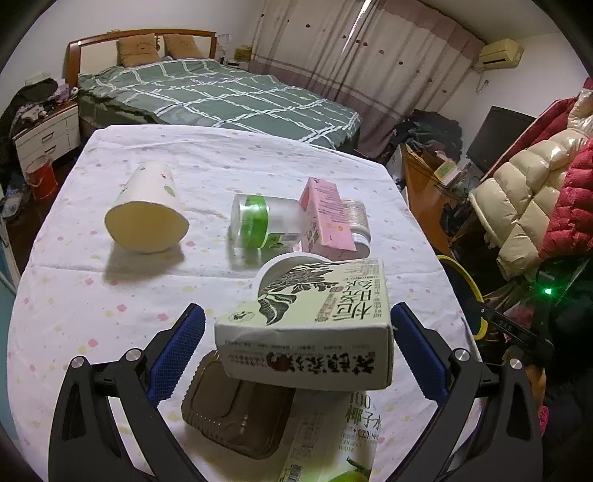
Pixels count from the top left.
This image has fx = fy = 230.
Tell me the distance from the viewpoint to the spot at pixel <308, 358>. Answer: 7.7 centimetres
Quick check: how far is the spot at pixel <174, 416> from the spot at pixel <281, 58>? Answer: 351.9 centimetres
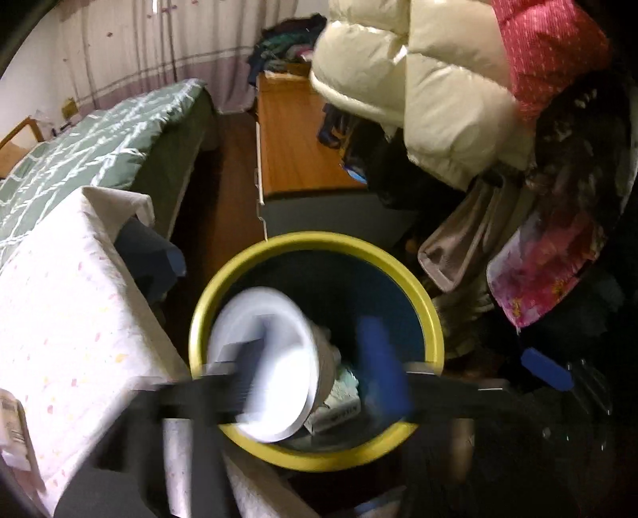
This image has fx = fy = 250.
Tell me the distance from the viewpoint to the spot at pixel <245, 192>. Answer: 146.8 centimetres
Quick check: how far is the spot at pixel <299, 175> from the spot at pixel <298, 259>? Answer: 34.7 centimetres
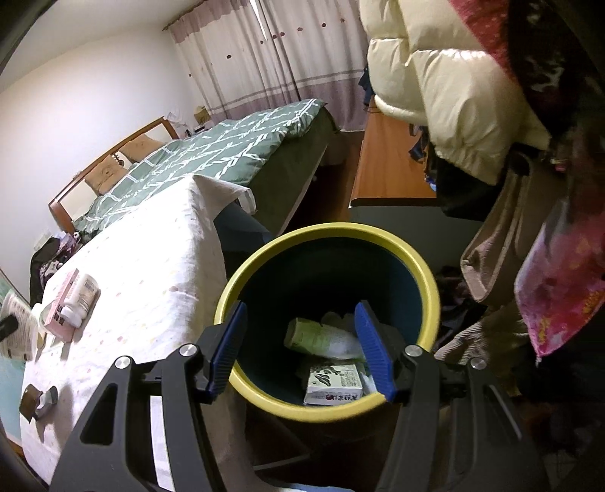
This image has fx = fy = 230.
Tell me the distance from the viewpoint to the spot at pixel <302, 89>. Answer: 237.1 centimetres
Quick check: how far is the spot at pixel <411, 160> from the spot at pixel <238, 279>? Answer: 62.9 centimetres
